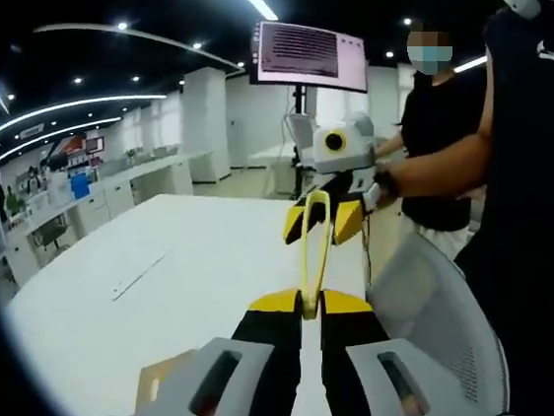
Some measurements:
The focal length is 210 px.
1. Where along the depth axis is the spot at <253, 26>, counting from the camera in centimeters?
Roughly 68.8cm
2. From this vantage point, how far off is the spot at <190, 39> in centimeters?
Roughly 246.6cm
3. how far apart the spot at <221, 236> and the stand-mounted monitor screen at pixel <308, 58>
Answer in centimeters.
Roughly 85.4cm
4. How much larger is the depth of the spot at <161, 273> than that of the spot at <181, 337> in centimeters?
Roughly 18.6cm
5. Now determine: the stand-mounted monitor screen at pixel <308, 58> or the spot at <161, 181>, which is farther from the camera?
The spot at <161, 181>
